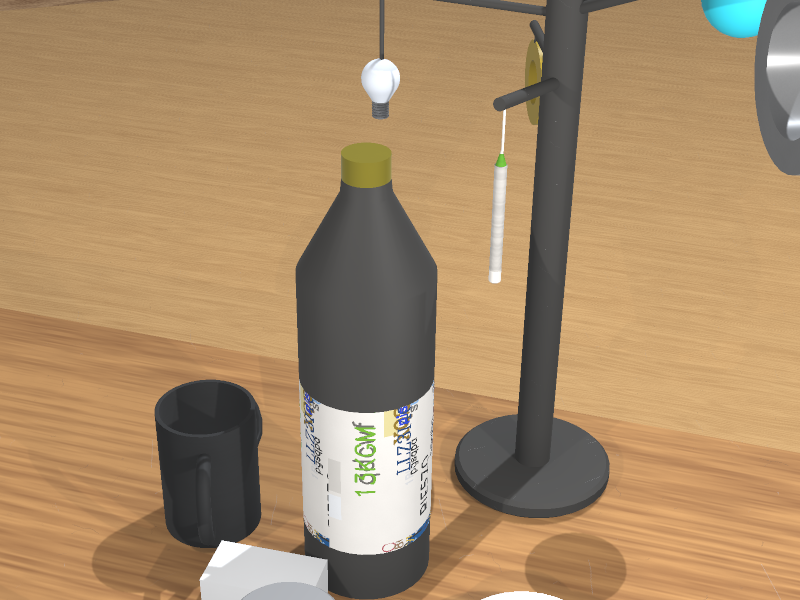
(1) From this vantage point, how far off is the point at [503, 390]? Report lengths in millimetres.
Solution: 2235 millimetres
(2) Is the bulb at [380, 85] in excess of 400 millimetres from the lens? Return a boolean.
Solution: True
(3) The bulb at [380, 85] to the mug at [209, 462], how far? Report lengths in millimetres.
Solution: 278 millimetres
